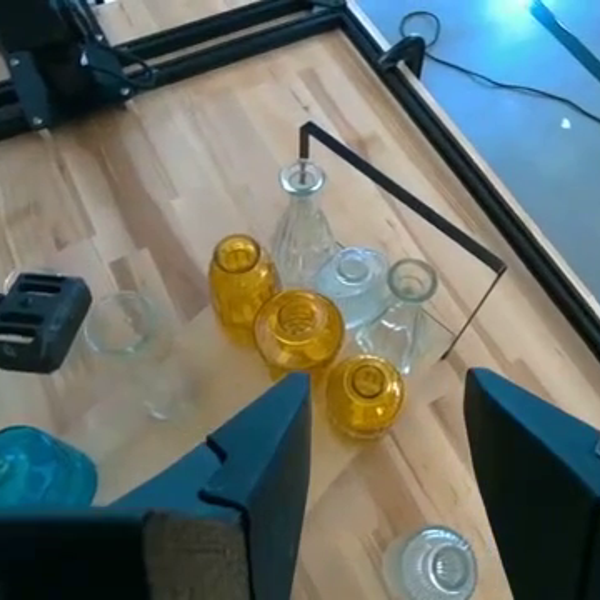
Which side of the blue vase seen at column 34, row 472 needs a block so the amber vase seen at column 300, row 332 can't slide sideways into it, right or left, from the camera's view?
=> Right
If a person described the amber vase seen at column 300, row 332 as being to the left of the blue vase seen at column 34, row 472 here, did they get it right?
=> No
